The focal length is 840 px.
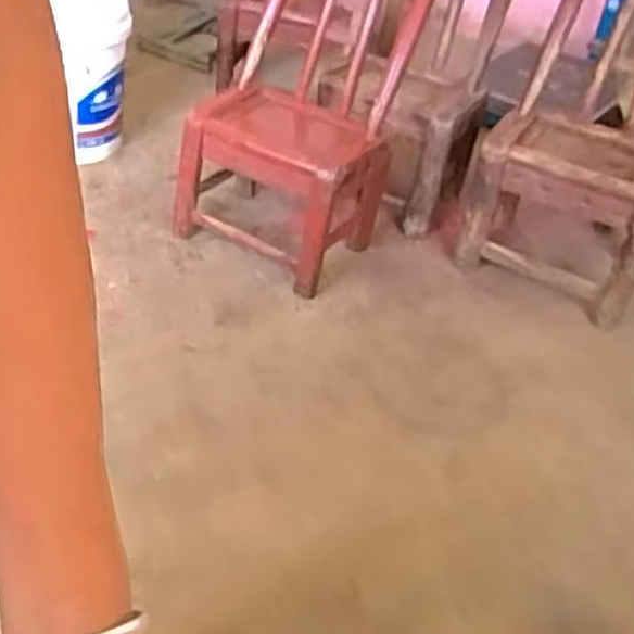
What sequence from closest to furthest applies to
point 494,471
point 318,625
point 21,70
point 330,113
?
1. point 21,70
2. point 318,625
3. point 494,471
4. point 330,113

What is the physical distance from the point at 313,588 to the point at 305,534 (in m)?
0.101

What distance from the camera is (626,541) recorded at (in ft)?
4.537

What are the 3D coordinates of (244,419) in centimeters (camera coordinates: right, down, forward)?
(-12.9, 18.2, 147.7)

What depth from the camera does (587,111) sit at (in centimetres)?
190.9

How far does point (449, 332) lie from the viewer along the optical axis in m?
1.756

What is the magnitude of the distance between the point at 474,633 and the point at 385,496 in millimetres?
280

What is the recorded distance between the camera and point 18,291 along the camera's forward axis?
284mm

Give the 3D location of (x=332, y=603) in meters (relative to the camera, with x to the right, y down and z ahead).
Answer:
(0.022, 0.422, 1.238)

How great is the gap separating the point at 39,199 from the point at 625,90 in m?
1.710

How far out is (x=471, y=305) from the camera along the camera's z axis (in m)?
1.807

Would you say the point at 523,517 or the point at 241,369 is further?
the point at 241,369

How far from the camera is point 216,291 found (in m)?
1.742

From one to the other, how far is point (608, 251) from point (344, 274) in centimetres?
64.2

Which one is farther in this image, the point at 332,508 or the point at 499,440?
the point at 499,440

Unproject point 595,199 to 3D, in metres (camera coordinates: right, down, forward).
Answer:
(0.524, -0.223, 1.643)

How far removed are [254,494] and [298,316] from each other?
45.4 centimetres

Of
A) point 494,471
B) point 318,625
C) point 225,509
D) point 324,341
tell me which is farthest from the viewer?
point 324,341

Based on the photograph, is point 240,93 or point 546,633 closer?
point 546,633

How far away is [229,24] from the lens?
2279 mm

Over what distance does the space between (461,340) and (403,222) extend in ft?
1.178

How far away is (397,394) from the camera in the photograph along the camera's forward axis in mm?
1623

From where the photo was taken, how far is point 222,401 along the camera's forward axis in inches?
59.80
